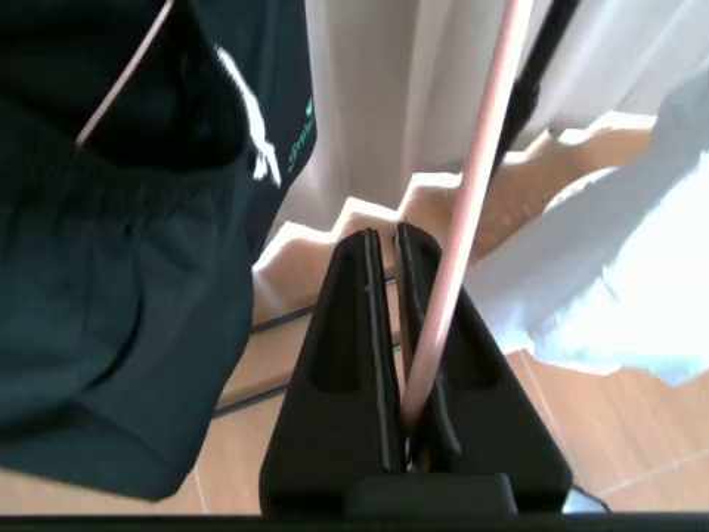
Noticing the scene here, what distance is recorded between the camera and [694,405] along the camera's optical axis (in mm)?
1149

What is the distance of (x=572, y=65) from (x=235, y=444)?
3.693 feet

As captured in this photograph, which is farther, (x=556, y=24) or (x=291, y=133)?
(x=291, y=133)

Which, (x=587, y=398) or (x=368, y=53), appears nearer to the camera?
(x=368, y=53)

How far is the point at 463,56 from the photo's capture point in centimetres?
88.9

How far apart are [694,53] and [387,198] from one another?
76.3 cm

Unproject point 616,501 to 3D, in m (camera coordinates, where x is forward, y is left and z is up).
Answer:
(1.083, -0.590, -0.531)

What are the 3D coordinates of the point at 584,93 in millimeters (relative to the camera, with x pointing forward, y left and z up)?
(1114, -529, 398)

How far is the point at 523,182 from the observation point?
4.480ft

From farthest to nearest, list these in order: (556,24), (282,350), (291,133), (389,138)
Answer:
(282,350)
(389,138)
(291,133)
(556,24)

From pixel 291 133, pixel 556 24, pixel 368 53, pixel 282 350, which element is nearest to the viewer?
pixel 556 24

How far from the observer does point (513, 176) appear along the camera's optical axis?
4.500ft

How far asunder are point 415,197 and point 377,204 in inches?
5.42

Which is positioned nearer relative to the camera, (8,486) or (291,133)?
(291,133)

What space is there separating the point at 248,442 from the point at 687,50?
134.6 cm

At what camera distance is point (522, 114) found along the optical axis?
1.591 feet

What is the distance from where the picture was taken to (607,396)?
3.816ft

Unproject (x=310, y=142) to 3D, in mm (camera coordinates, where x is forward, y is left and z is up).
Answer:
(670, 61, 172)

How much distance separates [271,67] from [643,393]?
1.167 metres

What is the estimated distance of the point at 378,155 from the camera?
105.0cm

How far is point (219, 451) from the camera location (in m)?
1.151

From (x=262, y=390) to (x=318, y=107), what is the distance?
2.306 ft

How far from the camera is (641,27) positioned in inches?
36.67
